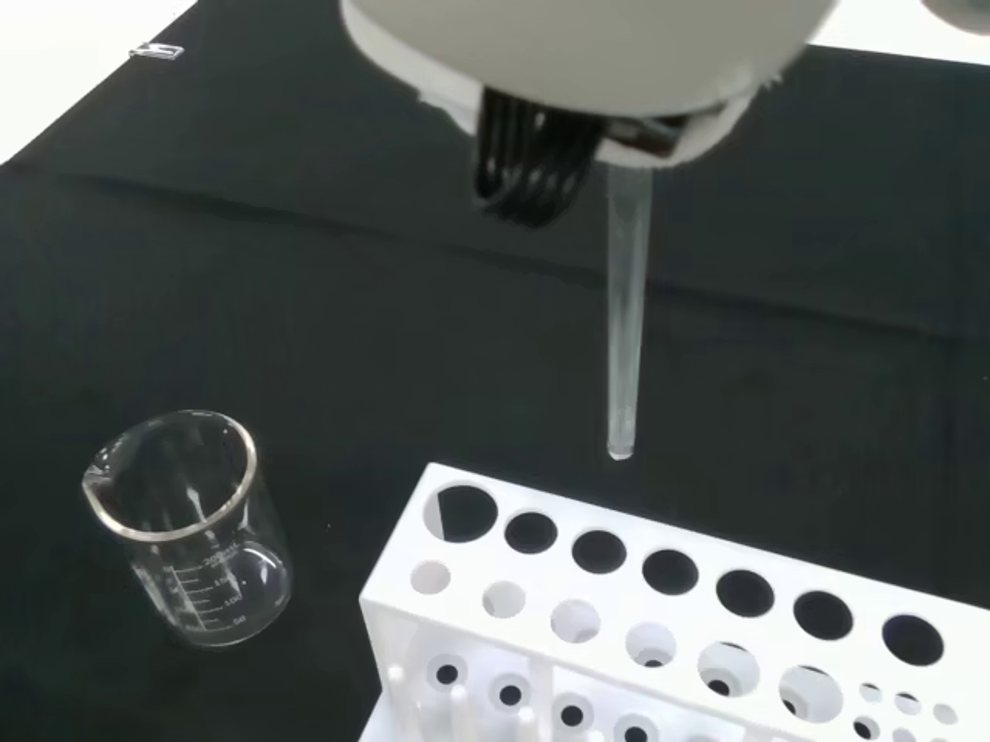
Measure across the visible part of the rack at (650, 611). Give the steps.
True size ~ 22.7 cm
Edge pixels: (359, 602), (958, 602)
Apparent size = 958 - 359 = 599 px
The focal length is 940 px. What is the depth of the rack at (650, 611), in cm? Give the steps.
Depth = focal length * true size / apparent size = 940 * 22.7 / 599 = 35.6 cm
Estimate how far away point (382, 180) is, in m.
0.720
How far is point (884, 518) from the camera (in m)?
0.492
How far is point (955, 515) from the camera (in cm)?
49.2
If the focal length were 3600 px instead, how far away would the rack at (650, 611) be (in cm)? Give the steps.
Depth = focal length * true size / apparent size = 3600 * 22.7 / 599 = 136.4 cm
